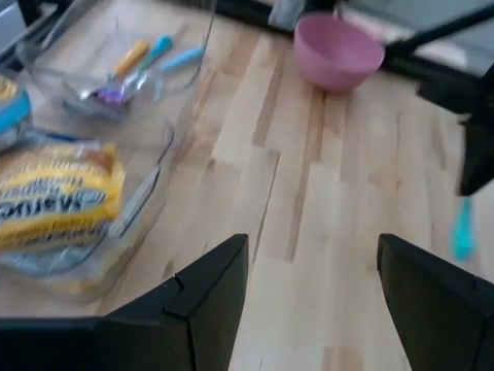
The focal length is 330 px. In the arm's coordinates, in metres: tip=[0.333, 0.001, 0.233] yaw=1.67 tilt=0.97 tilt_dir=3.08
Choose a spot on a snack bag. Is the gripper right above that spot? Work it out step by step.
Snack bag: at (37, 202)
Going straight down, the gripper lands at: (237, 356)
Error right in the picture ≈ -0.165 m
Error up in the picture ≈ 0.083 m
Picture right, in the arm's axes = (cos(yaw), sin(yaw)) = (cos(1.67), sin(1.67)) = (-0.099, 0.995)
Picture up, in the arm's axes = (-sin(yaw), cos(yaw)) = (-0.995, -0.099)
Move = error right × picture right + error up × picture up = -0.165 × (-0.099, 0.995) + 0.083 × (-0.995, -0.099) = (-0.066, -0.172) m
Goal = tip + move = (0.333, 0.001) + (-0.066, -0.172) = (0.267, -0.171) m
Distance to move = √((-0.066)² + (-0.172)²) = 0.184 m
Lined up (within 0.02 m)? 0.184 ≥ 0.02, so no
